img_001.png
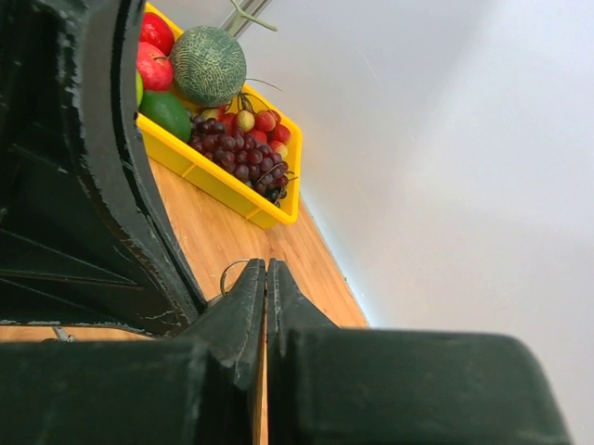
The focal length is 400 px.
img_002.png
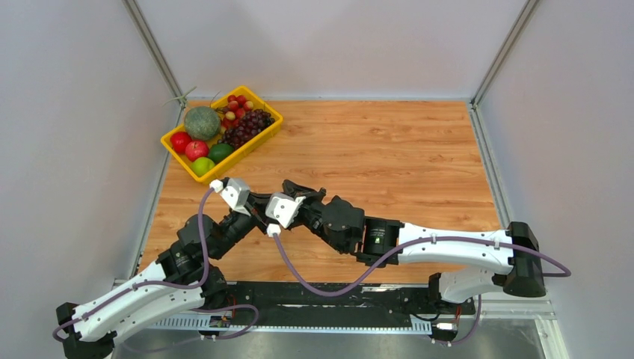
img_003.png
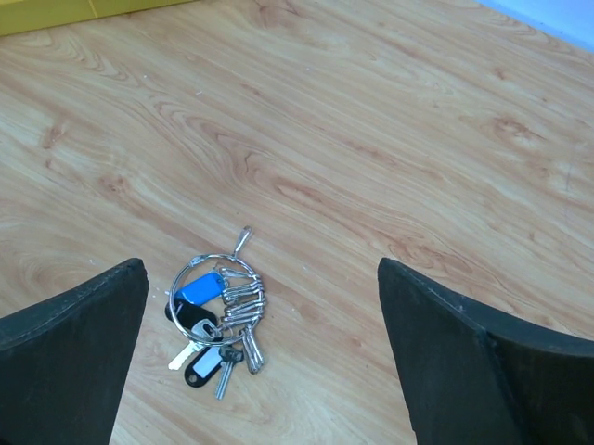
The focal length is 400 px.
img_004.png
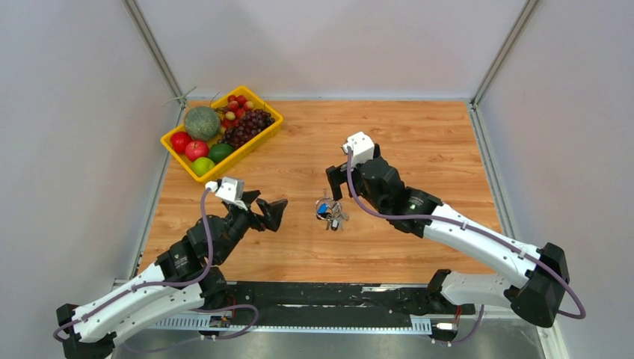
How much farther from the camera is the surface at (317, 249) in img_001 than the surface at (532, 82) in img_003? 283 mm
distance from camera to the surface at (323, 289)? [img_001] 721 mm
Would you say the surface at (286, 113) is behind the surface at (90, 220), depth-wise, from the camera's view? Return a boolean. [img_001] true
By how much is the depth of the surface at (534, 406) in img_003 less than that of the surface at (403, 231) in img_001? 669 mm
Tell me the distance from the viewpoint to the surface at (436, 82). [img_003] 467 mm
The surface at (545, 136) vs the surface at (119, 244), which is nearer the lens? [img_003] the surface at (119, 244)
